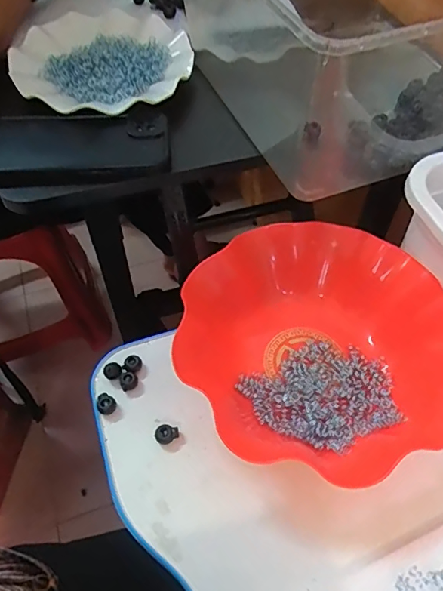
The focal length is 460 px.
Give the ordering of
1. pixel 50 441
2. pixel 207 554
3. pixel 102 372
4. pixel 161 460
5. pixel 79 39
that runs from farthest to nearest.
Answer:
pixel 50 441 → pixel 79 39 → pixel 102 372 → pixel 161 460 → pixel 207 554

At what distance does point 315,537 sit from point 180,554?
10.0 cm

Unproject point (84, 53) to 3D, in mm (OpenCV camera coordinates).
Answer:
(-146, -258, 494)

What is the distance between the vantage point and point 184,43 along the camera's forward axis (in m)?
0.497

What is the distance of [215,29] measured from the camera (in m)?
0.512

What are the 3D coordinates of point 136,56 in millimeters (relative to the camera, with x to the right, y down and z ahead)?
(-89, -250, 487)

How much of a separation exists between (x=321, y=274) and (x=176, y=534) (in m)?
0.254

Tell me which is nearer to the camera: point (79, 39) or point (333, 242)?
point (333, 242)

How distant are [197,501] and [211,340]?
127mm

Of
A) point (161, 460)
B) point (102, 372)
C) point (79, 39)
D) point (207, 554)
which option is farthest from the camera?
point (79, 39)

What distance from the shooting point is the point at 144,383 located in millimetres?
406

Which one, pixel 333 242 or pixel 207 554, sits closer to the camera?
pixel 207 554

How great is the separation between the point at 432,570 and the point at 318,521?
80mm

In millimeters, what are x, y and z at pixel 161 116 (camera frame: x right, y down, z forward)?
(-57, -172, 445)

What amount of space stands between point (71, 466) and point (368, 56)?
94.6cm

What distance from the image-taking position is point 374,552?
327 millimetres

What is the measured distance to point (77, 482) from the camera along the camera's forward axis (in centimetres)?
97.8

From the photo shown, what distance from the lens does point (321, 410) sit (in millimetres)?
378

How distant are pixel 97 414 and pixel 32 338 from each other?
28.84 inches

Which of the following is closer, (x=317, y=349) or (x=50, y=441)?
(x=317, y=349)

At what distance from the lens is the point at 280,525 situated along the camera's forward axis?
0.343 meters

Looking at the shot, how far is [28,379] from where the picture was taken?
3.545ft

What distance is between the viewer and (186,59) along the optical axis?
0.486m
